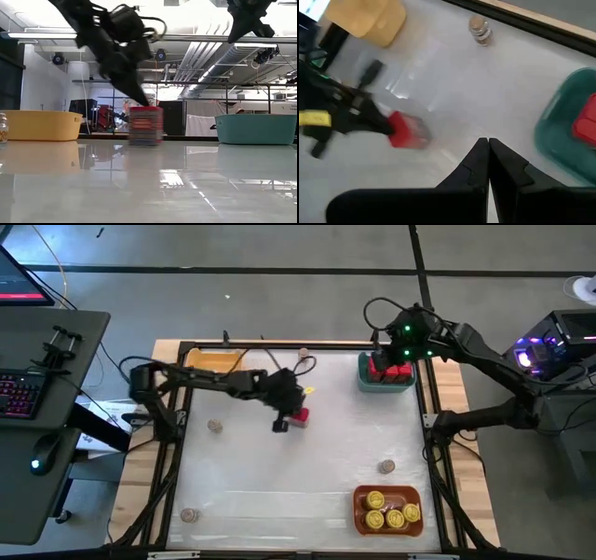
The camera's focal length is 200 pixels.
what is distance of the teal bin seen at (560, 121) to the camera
Around 33.2 cm.
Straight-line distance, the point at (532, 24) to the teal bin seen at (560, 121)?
Around 20.0 cm.
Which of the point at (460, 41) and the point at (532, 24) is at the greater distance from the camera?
The point at (460, 41).
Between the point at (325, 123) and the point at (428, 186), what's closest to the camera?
The point at (325, 123).
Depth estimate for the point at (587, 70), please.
Around 26.3 cm.
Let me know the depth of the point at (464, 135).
Around 41.3 cm.
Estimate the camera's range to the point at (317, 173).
Around 58.6 cm.
